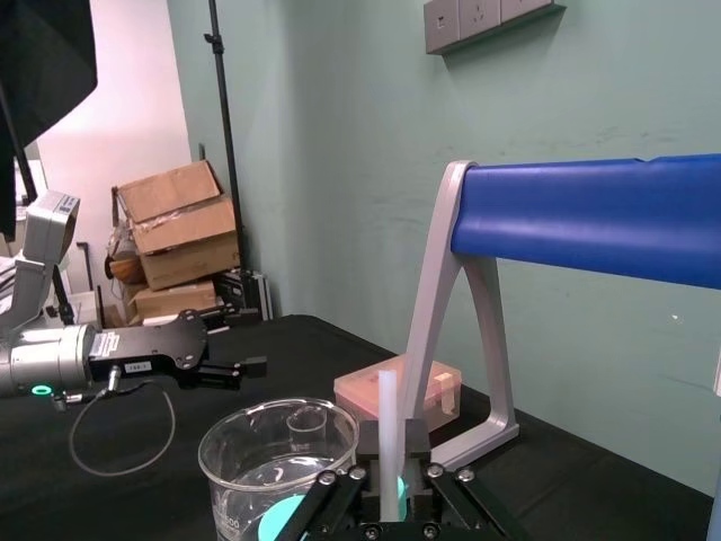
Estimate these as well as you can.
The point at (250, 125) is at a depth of 168 cm.
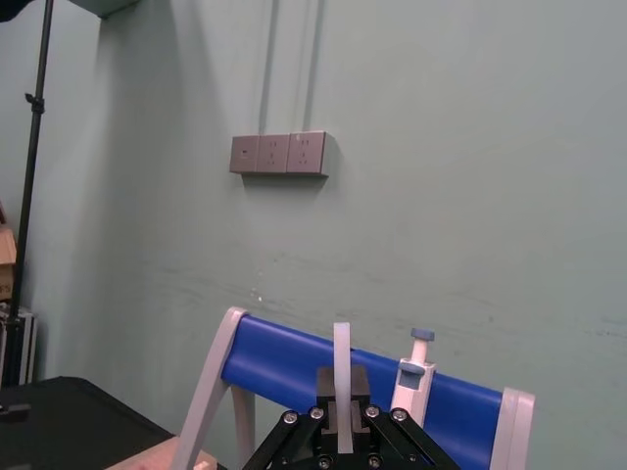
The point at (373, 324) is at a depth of 74 cm.
